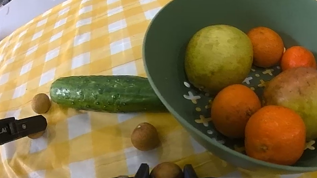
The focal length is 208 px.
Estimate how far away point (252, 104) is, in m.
0.150
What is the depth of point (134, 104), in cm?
18.7
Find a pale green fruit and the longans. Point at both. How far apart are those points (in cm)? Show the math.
Pale green fruit: pixel (218, 56), depth ≈ 15.7 cm
Longans: pixel (144, 136), depth ≈ 17.4 cm
Difference in the image plane ≈ 8.8 cm
Depth difference = 17.4 − 15.7 = 1.7 cm
Straight-line distance = √(difference in the image plane² + depth difference²) = √(8.8² + 1.7²) = 9.0 cm
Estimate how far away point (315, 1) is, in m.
0.143
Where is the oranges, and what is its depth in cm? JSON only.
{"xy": [275, 134], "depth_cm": 11.5}
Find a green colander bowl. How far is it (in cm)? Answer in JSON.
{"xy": [293, 3], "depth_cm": 16.3}
